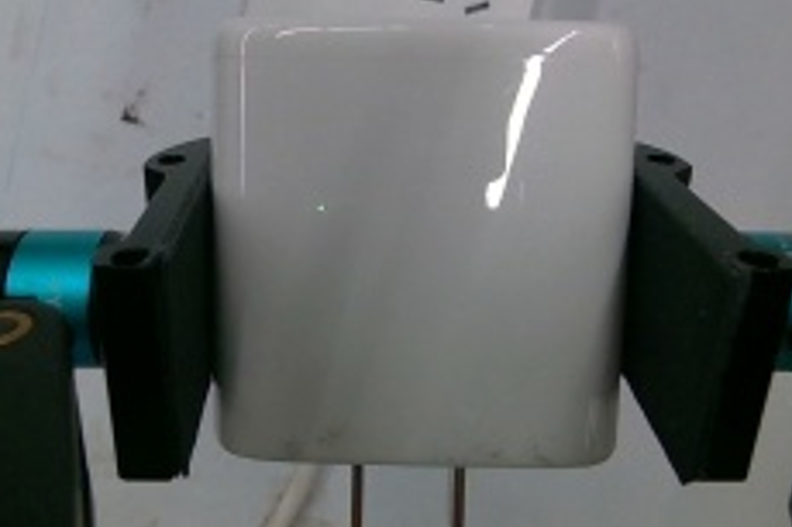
the white plug adapter located at 425,139 est. width - 4.0 cm.
lens-to-white plug adapter located at 425,139 distance - 7.3 cm.
